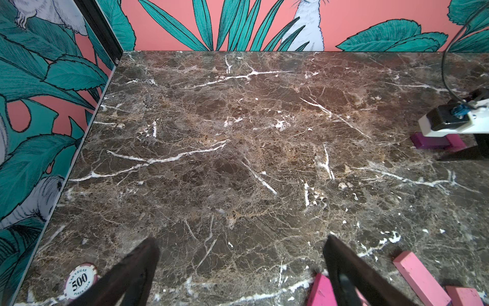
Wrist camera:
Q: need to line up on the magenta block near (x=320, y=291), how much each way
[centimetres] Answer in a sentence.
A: I'd say 10.6cm right and 17.4cm down.
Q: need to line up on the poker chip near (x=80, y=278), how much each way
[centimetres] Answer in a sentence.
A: I'd say 22.0cm left and 16.9cm down.
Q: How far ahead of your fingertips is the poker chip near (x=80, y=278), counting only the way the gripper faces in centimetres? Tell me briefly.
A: About 7.2cm, forward only.
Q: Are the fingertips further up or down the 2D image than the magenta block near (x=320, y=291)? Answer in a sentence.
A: The fingertips are further up in the 2D image.
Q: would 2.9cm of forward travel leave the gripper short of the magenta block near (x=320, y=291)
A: Yes.
